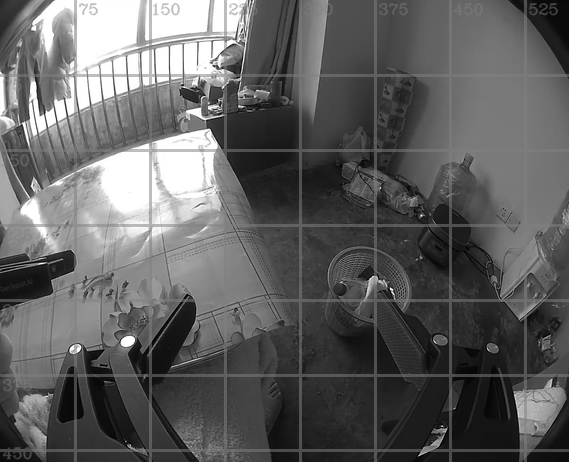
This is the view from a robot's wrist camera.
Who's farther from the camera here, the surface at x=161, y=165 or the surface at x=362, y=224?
surface at x=362, y=224
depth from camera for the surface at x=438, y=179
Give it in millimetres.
1022
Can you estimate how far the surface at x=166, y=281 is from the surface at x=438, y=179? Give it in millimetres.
1372
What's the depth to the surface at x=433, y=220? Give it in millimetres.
825
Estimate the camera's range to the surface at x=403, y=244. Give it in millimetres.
985
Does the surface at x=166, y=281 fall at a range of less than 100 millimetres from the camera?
no
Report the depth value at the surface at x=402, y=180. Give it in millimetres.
1377
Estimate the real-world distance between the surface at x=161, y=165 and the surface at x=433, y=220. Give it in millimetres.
1041
